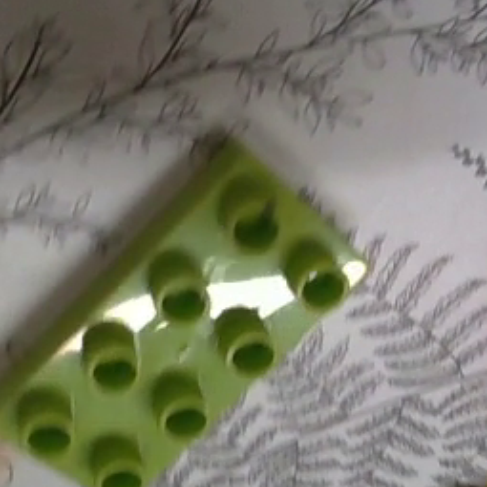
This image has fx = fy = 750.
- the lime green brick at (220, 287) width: 1.3 inches
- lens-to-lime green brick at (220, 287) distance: 4.8 inches
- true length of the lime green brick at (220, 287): 2.4 inches
